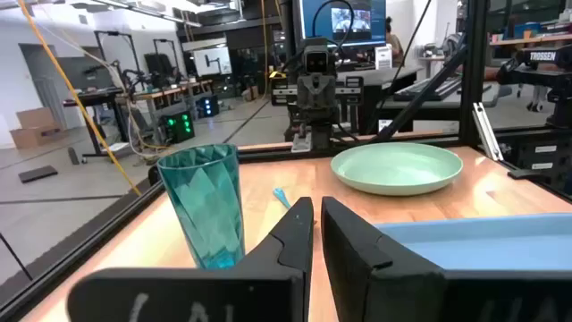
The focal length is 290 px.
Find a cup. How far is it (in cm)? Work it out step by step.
Location: (211, 192)
Endpoints: (175, 209), (240, 204)
Size in the image = sqrt((240 - 175)^2 + (209 - 204)^2) = 65 px
Physical size ≈ 7.2 cm
Depth = focal length * physical size / size in the image = 290 * 7.2 / 65 = 32.1 cm
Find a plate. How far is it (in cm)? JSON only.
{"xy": [388, 169], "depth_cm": 62.7}
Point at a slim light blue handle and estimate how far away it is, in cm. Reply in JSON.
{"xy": [279, 192], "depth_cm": 57.7}
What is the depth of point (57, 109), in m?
5.683
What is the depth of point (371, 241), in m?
0.069
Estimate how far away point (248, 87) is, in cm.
585.3
